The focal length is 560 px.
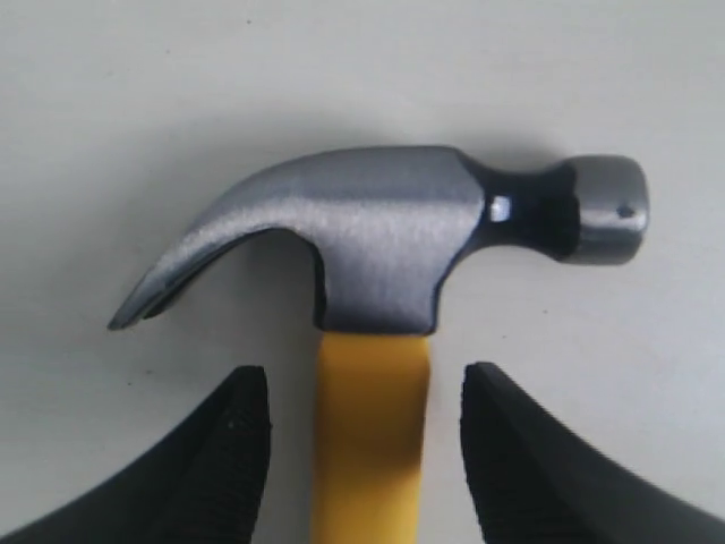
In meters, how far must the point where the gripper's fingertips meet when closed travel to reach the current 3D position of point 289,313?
0.03

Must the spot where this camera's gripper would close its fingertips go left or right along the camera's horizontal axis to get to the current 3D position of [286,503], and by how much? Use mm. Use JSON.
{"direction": "left", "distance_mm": 20}

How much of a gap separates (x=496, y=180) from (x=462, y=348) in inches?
1.86

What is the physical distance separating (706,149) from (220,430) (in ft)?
0.40

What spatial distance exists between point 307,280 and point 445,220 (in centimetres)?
4.4

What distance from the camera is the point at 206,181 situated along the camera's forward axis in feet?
0.44

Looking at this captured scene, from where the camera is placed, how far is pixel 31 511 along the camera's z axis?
0.480 feet

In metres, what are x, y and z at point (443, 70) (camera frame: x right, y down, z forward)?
(0.019, -0.042, 0.130)

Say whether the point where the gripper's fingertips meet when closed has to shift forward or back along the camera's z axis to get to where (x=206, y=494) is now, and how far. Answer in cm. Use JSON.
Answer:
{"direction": "back", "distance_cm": 4.3}

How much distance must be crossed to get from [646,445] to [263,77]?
12.8 cm

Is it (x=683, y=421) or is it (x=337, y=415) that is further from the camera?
(x=683, y=421)

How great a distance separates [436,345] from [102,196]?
0.09m

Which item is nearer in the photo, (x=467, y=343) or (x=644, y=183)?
(x=644, y=183)

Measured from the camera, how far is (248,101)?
0.435 feet

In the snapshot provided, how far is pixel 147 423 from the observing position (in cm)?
14.2

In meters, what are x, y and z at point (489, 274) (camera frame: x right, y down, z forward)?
(0.031, 0.006, 0.134)

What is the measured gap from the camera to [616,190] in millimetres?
104

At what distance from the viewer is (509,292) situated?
13.4 centimetres

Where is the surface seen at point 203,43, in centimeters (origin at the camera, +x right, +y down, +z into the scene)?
(-3.7, -4.8, 13.2)

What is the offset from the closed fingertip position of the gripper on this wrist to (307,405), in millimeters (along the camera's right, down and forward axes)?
(-15, 5, 19)

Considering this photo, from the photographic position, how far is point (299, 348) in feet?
0.45

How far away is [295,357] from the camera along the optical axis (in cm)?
13.8

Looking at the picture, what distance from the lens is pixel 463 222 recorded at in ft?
0.34

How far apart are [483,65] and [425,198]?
45 millimetres

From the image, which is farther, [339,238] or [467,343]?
[467,343]
